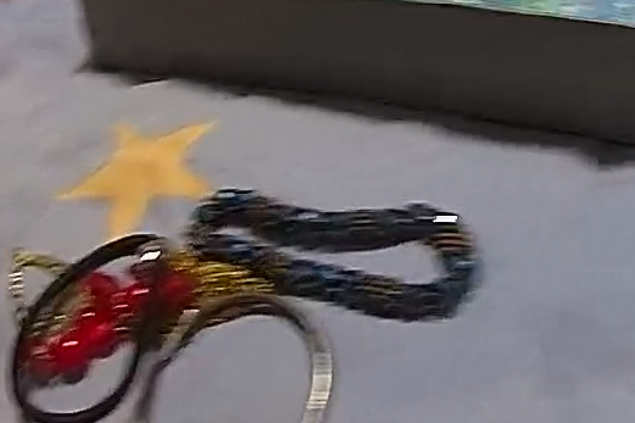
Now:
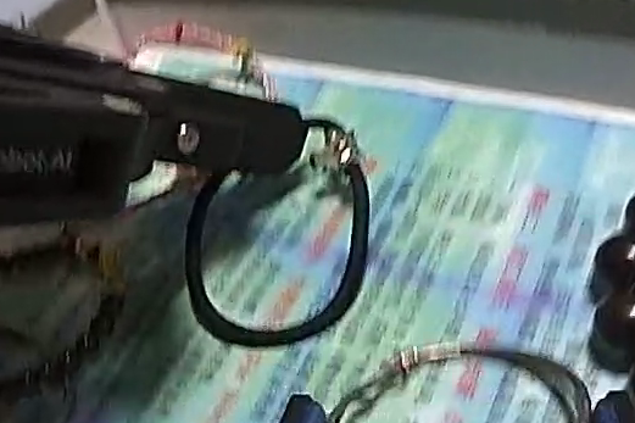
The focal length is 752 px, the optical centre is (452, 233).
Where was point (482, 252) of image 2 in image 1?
out of view
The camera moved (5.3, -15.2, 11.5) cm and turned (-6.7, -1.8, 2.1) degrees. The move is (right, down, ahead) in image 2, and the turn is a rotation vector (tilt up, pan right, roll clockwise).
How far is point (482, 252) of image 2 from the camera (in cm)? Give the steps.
Match in image 1: out of view, so can't triangulate
Depth ≈ 17.0 cm
